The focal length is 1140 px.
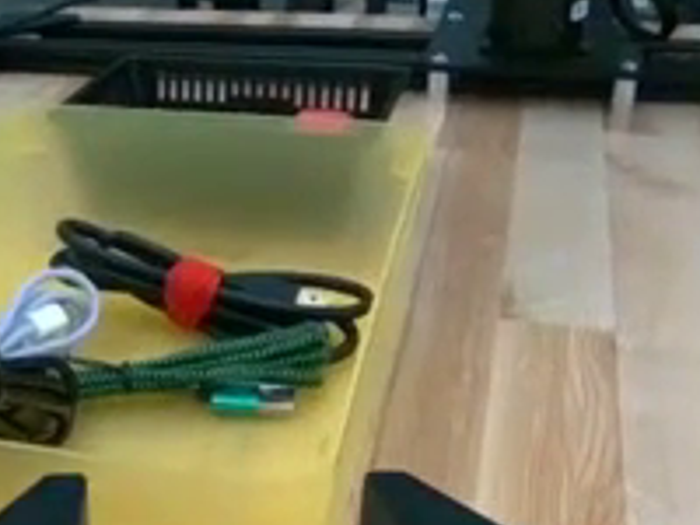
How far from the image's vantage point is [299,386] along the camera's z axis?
40.4cm

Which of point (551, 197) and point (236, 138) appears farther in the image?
point (551, 197)

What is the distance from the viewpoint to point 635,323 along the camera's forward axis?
0.469m

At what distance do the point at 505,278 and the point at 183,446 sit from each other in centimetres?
18.1

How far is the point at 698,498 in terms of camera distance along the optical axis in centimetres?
36.9

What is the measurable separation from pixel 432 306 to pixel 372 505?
14.77 inches

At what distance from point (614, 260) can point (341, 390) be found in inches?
6.51

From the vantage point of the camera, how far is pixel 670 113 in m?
0.704

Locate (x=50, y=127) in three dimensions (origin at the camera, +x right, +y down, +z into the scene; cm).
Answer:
(-13.4, -6.0, 49.4)

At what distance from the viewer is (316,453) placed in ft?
1.237

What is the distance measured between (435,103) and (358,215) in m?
0.240

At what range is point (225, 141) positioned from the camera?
0.486 metres

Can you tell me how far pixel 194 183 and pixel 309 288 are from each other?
88 millimetres

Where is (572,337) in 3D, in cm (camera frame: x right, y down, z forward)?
(8.2, 3.0, 45.8)

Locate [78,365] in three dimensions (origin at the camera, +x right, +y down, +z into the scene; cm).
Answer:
(-9.6, 3.6, 39.0)

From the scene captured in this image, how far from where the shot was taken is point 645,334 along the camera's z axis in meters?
0.463

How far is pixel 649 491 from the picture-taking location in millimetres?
371

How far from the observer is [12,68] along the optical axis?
0.778m

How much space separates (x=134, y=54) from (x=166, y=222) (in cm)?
28.2
